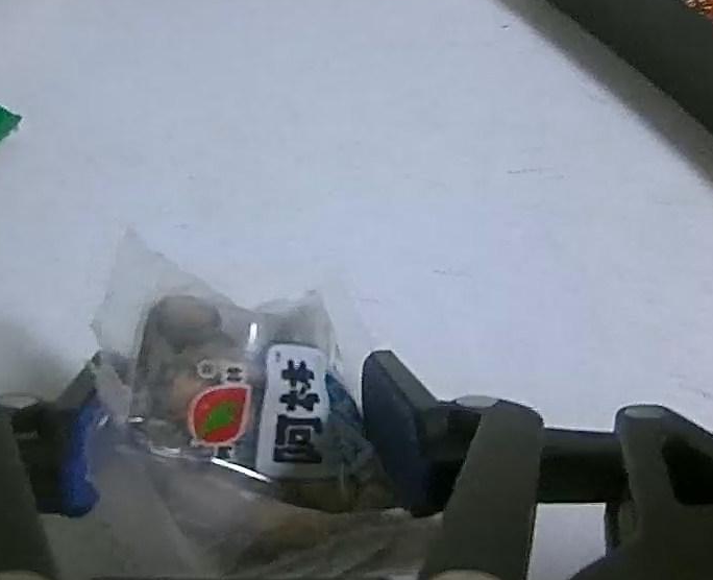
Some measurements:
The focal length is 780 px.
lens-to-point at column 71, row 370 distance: 19.4 centimetres
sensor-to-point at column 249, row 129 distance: 27.2 centimetres
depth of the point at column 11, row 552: 6.8 centimetres
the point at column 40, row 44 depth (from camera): 30.4 centimetres
